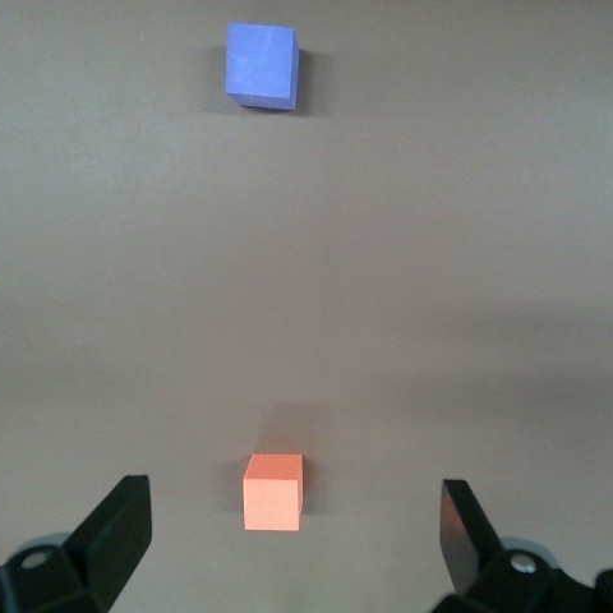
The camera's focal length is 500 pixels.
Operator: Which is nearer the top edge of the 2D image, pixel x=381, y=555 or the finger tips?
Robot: The finger tips.
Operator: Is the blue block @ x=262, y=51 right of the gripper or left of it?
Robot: Left.
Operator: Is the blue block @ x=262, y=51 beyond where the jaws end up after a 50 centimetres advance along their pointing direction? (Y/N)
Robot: N.
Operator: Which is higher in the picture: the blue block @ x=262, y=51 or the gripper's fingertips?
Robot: The blue block @ x=262, y=51.
